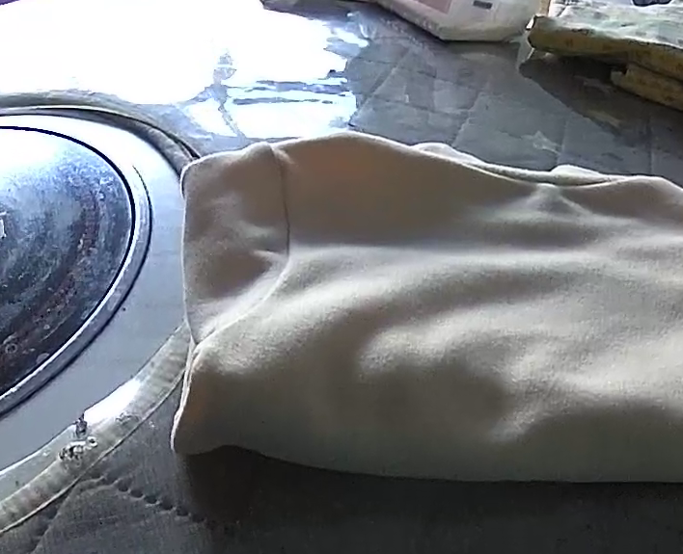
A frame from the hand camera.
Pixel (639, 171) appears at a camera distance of 38 cm.
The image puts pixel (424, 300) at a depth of 22 cm.
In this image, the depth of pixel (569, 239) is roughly 27 cm.
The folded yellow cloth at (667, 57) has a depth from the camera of 45 cm.
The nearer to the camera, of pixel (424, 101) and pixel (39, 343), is pixel (39, 343).
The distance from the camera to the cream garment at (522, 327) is 22 cm.
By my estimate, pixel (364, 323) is 20 cm from the camera.
